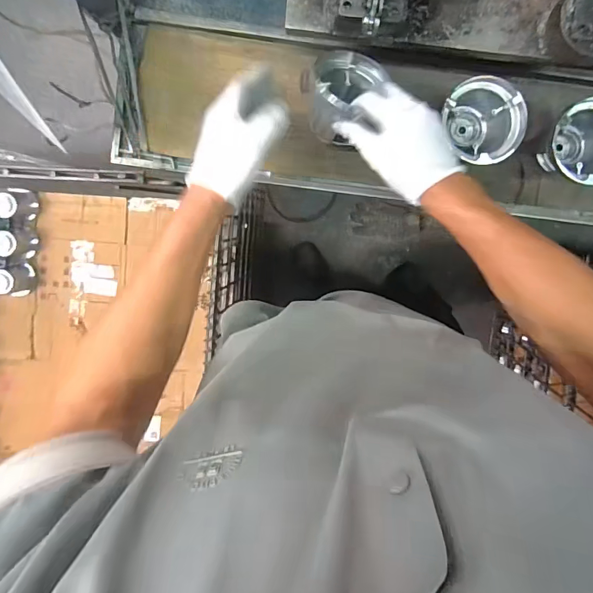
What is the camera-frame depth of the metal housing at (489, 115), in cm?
50.2
